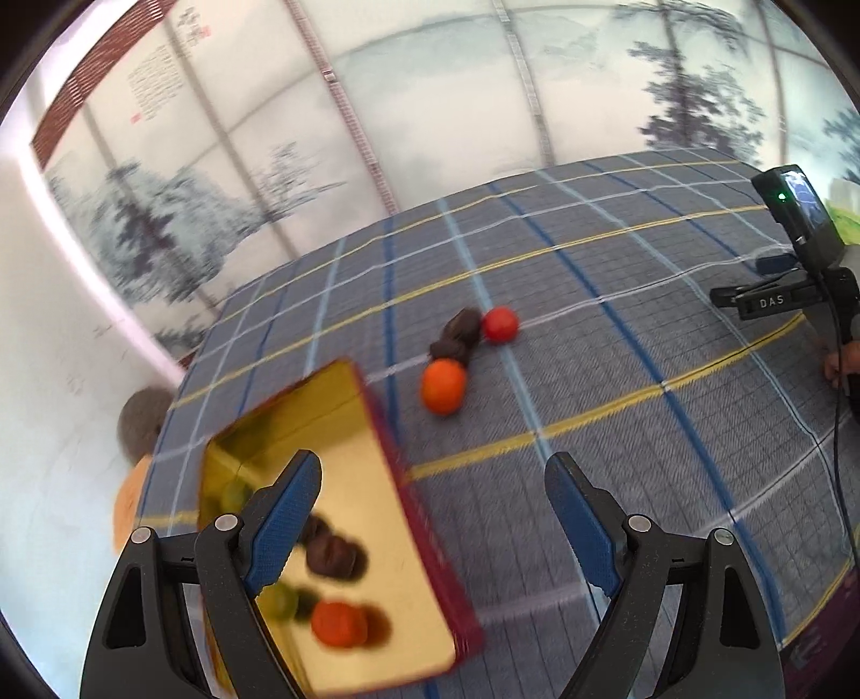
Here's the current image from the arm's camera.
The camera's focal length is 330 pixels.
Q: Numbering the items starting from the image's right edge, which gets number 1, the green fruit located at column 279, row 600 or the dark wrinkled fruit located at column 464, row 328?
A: the dark wrinkled fruit
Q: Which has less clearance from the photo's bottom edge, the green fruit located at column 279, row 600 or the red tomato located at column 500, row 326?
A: the green fruit
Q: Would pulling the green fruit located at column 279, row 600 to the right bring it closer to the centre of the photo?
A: yes
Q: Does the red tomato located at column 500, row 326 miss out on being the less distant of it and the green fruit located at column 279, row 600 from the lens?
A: yes
